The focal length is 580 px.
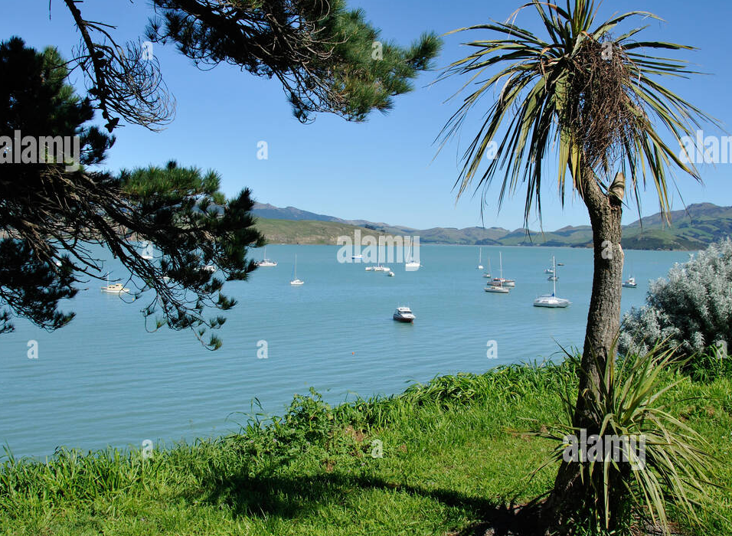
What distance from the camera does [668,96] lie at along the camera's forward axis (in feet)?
12.6

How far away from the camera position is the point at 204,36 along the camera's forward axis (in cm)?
593

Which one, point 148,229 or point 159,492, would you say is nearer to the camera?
point 159,492

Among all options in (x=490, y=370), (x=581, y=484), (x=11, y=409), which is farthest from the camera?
(x=11, y=409)

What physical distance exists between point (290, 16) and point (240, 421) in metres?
10.1

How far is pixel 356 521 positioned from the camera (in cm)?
421

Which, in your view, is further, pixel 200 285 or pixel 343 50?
pixel 200 285

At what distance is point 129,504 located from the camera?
492 cm

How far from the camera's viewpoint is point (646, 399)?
11.7ft

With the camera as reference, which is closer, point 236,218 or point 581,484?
point 581,484

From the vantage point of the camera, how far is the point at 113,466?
545cm

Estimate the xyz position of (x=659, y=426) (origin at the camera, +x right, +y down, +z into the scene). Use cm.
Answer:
(175, 95, 339)

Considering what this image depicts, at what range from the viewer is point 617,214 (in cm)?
366

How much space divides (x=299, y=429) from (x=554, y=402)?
10.1 feet

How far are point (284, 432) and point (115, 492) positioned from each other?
6.63ft

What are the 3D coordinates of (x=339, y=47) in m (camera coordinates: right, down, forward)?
(-0.24, -1.99, 5.34)

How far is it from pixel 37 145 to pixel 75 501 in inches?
129

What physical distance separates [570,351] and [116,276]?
2656 inches

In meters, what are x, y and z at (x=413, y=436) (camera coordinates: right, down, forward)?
(0.52, 1.84, 6.26)

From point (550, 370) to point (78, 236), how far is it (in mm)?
6515

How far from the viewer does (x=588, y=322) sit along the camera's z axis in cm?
359

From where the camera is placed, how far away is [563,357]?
1544 cm

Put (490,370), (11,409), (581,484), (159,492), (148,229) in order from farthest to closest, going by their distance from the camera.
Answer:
(11,409), (490,370), (148,229), (159,492), (581,484)
